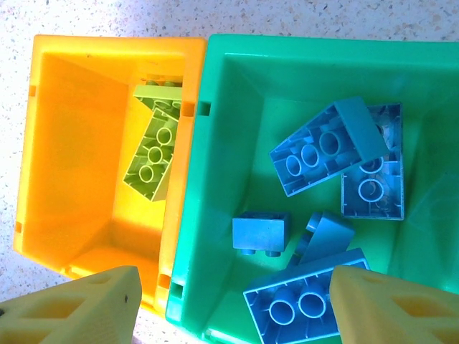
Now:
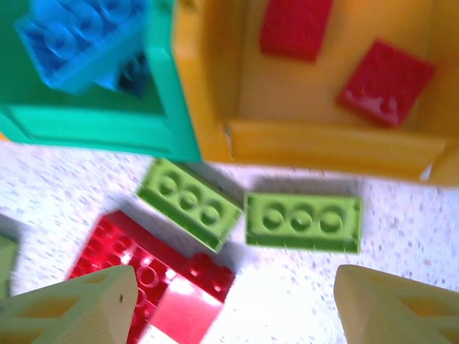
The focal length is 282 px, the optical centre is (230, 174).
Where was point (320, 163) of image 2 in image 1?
out of view
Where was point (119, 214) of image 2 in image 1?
out of view
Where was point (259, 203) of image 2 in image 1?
out of view
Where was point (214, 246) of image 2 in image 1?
out of view
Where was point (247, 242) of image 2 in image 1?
out of view
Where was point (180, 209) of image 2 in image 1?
out of view
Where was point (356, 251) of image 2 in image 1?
out of view
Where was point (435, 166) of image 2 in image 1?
out of view
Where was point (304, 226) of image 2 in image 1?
out of view
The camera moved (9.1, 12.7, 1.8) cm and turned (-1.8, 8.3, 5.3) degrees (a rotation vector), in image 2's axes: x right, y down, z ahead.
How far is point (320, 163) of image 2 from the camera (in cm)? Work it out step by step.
Match in image 1: out of view, so can't triangulate
Depth by eye: about 13.1 cm
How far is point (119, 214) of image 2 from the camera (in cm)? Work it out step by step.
Match in image 1: out of view, so can't triangulate
Depth by eye: about 19.0 cm
